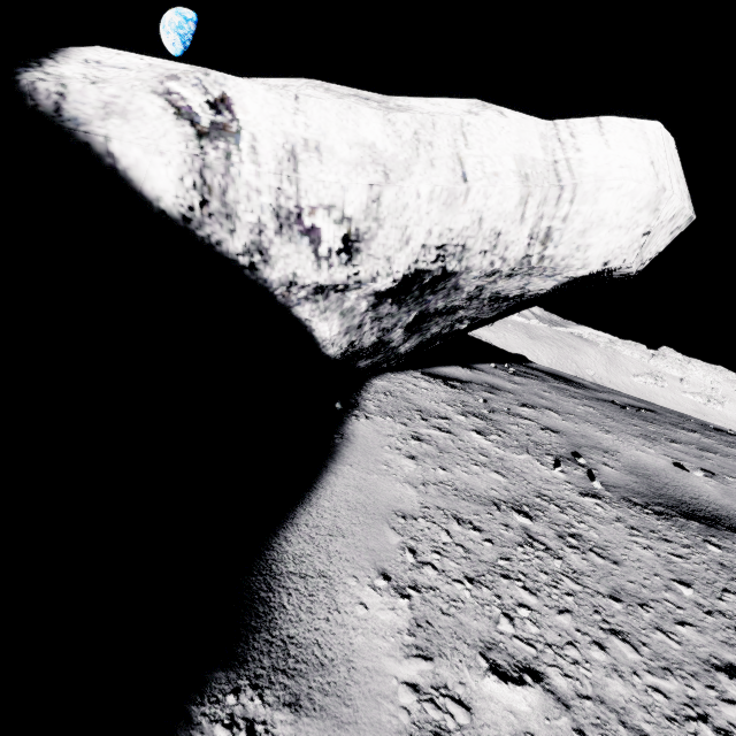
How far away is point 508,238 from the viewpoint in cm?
243

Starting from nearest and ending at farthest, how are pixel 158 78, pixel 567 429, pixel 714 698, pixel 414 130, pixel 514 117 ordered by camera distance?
pixel 714 698, pixel 158 78, pixel 414 130, pixel 514 117, pixel 567 429

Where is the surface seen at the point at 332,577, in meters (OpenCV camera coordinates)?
(-0.12, 0.72, 1.26)

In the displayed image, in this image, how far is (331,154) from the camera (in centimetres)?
206

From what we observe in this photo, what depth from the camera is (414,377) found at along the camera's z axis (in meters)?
3.74

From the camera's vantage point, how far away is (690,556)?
5.65ft

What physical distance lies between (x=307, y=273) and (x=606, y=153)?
6.68 feet

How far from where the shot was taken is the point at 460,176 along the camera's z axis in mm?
2186

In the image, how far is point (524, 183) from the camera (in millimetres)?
2262

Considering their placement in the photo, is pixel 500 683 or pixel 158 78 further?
pixel 158 78

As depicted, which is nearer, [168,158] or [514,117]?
[168,158]

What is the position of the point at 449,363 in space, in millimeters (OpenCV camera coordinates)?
(1039, -52, 4715)

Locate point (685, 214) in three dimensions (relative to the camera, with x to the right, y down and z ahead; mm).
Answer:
(2212, -1068, 2561)

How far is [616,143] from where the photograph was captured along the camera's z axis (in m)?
2.36

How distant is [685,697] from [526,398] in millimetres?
2858

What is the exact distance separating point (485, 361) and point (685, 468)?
307 centimetres

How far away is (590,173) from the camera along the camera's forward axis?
2.29 m

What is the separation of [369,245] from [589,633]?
2.05 meters

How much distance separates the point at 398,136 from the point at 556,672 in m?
2.57

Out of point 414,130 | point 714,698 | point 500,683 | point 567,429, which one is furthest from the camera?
point 567,429

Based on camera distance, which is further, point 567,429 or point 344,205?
point 567,429

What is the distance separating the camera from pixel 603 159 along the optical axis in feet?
7.58

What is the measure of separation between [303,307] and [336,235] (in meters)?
0.54
